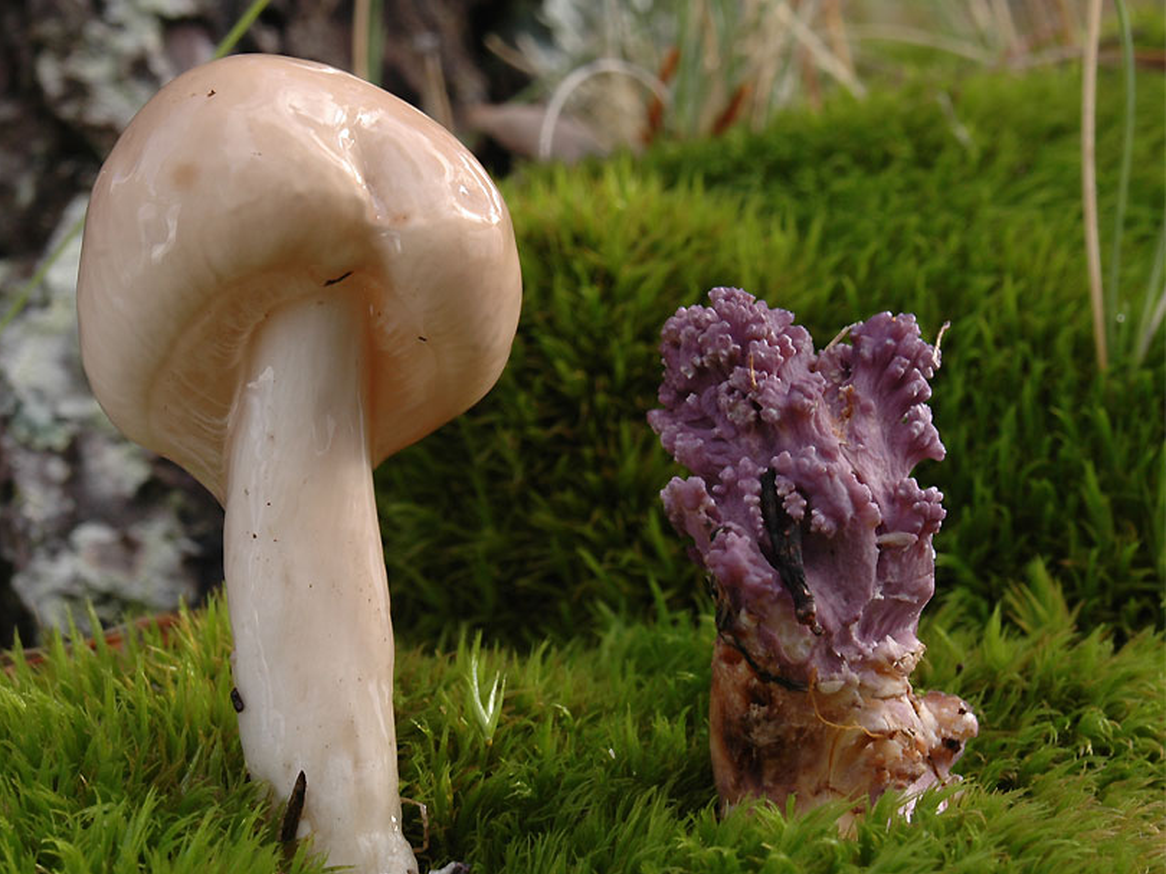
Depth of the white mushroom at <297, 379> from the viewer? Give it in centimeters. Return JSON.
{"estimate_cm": 19.6}
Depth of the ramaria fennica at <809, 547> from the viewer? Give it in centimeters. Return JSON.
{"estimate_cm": 19.6}
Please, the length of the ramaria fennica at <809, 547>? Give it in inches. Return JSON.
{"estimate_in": 2.7}
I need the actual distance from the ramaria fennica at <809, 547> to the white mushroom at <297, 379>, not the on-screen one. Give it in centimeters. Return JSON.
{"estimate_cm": 7.2}
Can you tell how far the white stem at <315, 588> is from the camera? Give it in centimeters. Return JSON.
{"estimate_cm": 19.6}
